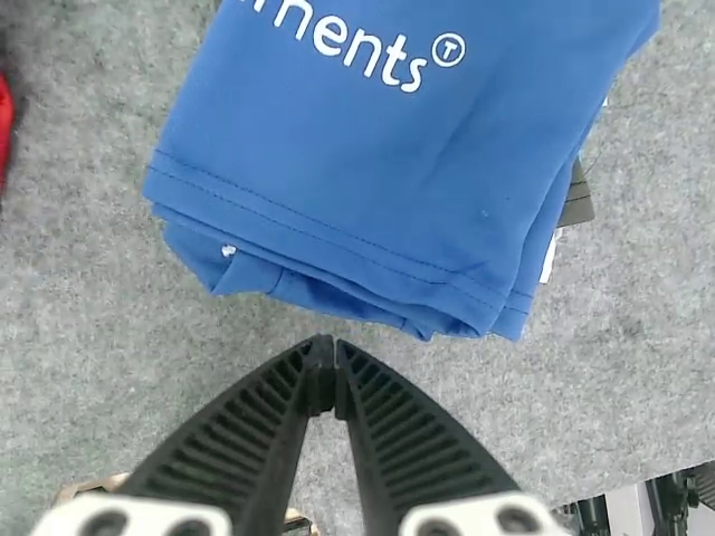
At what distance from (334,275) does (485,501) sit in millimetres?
123

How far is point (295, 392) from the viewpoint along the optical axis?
0.111 metres

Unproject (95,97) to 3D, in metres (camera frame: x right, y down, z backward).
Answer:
(-0.129, -0.081, -0.239)

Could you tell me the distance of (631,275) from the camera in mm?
302

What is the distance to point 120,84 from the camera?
240mm

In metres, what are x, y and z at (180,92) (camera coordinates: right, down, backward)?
(-0.067, -0.063, -0.181)

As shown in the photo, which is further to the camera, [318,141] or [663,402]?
[663,402]

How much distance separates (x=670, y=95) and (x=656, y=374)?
16.7 cm

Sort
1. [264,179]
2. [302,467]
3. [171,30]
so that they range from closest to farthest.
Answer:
[264,179] < [171,30] < [302,467]

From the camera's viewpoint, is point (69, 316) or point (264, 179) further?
point (69, 316)

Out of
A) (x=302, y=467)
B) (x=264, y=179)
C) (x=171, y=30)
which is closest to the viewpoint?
(x=264, y=179)

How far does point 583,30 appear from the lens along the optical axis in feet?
0.611

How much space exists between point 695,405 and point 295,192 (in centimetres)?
29.5

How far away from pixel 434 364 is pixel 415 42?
0.172 meters

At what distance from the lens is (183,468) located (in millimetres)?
84

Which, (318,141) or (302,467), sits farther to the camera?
(302,467)

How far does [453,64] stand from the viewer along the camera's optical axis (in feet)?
0.630

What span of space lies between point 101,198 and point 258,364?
11.4 centimetres

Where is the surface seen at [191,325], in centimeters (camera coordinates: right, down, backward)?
(-9.1, 2.9, -26.1)

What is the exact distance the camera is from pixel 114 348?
0.837ft

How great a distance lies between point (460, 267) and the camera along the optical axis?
19.2cm

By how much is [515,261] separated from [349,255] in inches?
2.48

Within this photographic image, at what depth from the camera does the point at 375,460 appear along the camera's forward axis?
9.0 cm
